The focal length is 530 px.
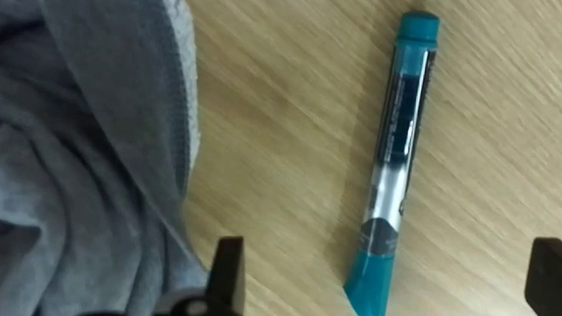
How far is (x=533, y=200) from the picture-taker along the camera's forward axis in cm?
22.9

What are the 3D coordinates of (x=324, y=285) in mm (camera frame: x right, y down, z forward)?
(20, 59, 240)

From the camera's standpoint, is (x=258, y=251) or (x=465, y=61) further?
(x=258, y=251)

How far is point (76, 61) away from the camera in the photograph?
0.160 m

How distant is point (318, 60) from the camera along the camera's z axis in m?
0.207

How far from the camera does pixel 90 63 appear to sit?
0.162 metres

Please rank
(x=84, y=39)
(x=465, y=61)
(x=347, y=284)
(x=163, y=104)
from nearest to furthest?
(x=84, y=39) < (x=163, y=104) < (x=465, y=61) < (x=347, y=284)

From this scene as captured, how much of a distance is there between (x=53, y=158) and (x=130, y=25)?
0.169 ft

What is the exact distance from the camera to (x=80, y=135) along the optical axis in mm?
171

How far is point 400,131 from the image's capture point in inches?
7.97

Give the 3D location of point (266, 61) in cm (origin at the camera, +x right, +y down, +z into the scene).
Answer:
(-0.6, -3.7, 20.7)

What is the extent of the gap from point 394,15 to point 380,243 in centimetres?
9.1

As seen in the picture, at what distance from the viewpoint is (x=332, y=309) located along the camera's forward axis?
0.245 metres

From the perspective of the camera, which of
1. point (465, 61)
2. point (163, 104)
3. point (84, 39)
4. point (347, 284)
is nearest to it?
point (84, 39)

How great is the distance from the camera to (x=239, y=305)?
0.133m

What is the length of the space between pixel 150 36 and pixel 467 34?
0.118 m

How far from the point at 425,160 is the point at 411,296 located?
68mm

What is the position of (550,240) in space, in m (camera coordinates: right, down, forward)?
(0.078, 0.024, 0.149)

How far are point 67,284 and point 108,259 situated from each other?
0.015 m

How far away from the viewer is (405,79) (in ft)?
0.642

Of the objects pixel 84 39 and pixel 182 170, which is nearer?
pixel 84 39

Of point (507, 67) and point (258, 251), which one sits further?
point (258, 251)
